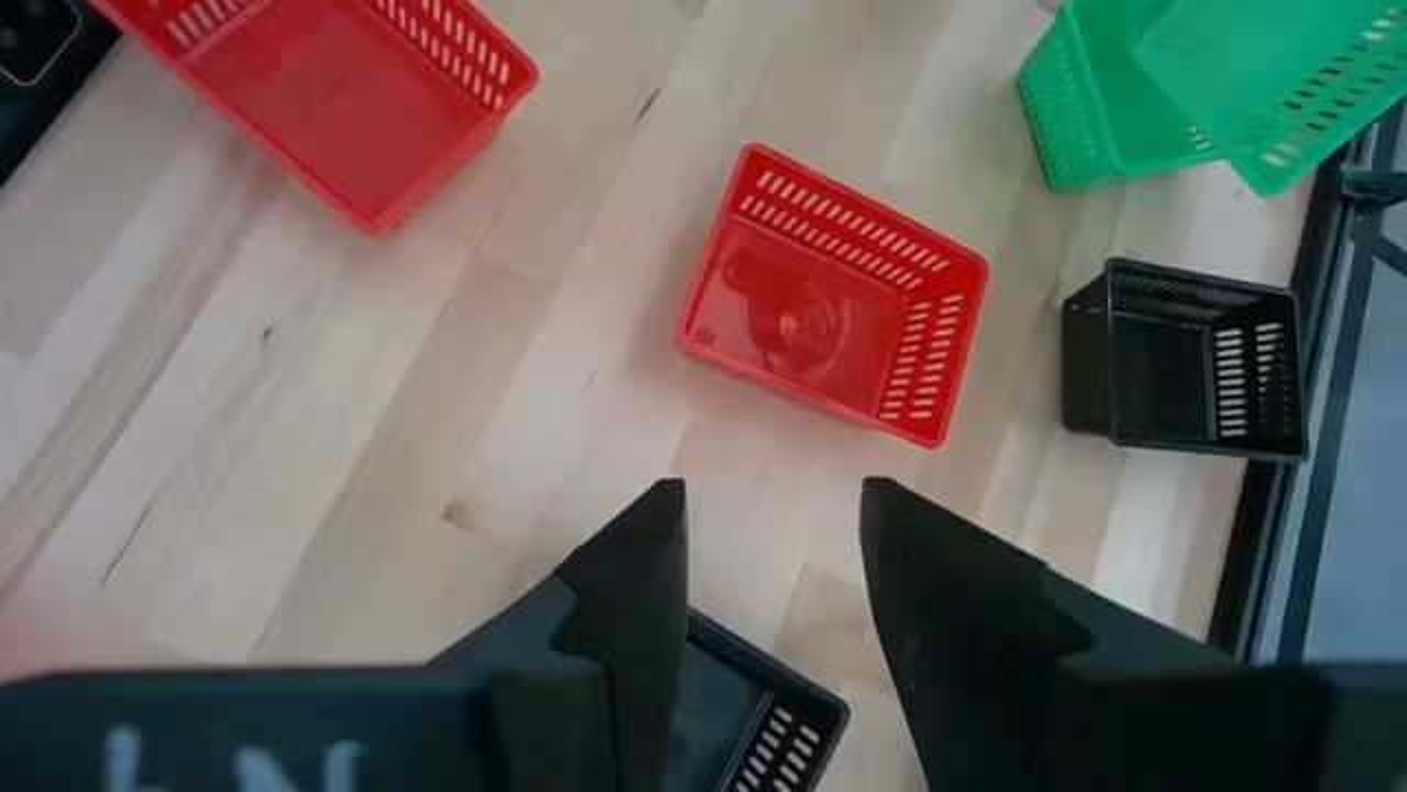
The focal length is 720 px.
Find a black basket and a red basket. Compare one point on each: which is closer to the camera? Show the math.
Black basket: at (1179, 337), depth ≈ 49.6 cm
Red basket: at (832, 304), depth ≈ 42.3 cm
Compare the depths: 42.3 < 49.6
Closer to the camera: red basket
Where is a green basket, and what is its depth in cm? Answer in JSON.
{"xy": [1282, 69], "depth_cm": 37.0}
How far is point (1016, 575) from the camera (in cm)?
7.3
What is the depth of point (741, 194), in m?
0.390
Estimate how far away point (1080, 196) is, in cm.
48.7
